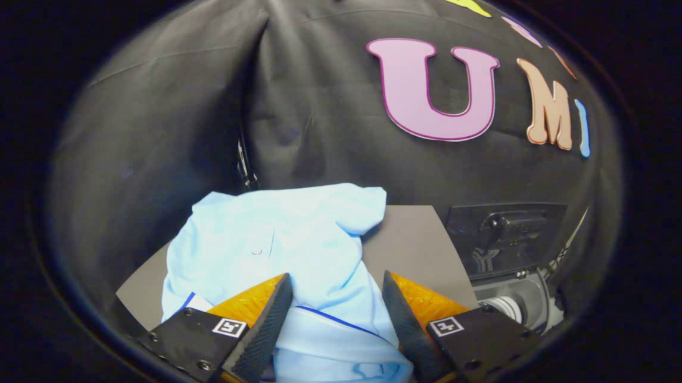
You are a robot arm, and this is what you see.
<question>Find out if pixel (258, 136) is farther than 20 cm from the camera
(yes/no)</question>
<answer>Yes</answer>
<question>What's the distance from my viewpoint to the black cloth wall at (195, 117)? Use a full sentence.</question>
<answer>Along the camera's viewing axis, the black cloth wall at (195, 117) is 25.2 cm out.</answer>
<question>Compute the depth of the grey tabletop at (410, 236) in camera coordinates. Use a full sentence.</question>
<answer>The z-distance from the camera to the grey tabletop at (410, 236) is 21.0 cm.</answer>
